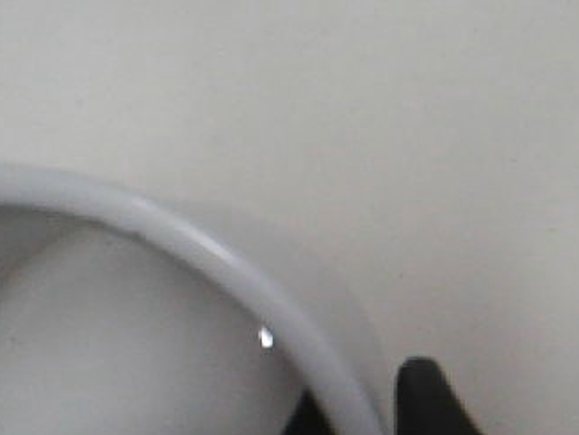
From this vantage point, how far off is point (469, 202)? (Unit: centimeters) The camera is 22.2 cm from point (469, 202).
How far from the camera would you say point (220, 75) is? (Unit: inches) Depth: 8.3 in.
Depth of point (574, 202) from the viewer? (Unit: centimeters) Depth: 22.7 cm.
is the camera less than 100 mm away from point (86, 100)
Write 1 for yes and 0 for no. 0
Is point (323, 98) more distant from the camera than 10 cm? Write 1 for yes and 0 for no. 1
